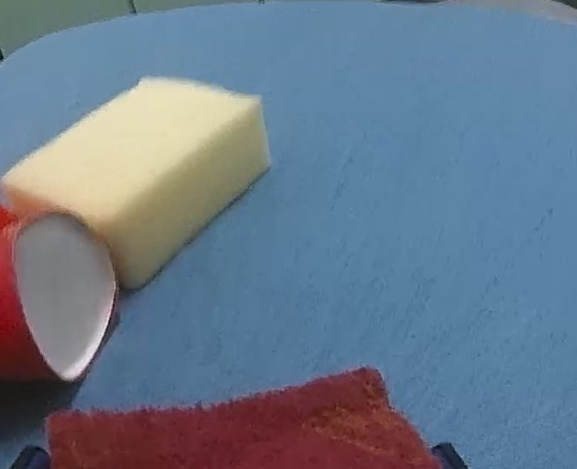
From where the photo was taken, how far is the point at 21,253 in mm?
134

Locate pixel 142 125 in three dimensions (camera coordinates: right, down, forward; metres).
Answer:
(-0.058, -0.045, 0.205)

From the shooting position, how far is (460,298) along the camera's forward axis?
0.16 meters

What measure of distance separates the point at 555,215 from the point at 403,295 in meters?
0.07

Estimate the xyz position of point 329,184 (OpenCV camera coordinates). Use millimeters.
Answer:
(17, -20, 213)

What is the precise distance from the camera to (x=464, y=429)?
0.412 feet

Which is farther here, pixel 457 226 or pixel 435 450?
pixel 457 226

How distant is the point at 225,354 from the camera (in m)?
0.16

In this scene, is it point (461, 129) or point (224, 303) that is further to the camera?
point (461, 129)

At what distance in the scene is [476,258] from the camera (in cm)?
17.2

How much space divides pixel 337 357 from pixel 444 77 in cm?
19.1

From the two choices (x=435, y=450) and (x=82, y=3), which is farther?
(x=82, y=3)

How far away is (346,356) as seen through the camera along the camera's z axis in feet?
0.49

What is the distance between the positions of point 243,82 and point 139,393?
20.7 cm

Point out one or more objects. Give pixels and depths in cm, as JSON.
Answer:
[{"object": "blue cloth", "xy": [410, 167], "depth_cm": 21.6}]

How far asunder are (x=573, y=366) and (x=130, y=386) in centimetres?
13.3

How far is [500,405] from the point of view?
129 millimetres

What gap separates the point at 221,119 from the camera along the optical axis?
20.0 centimetres
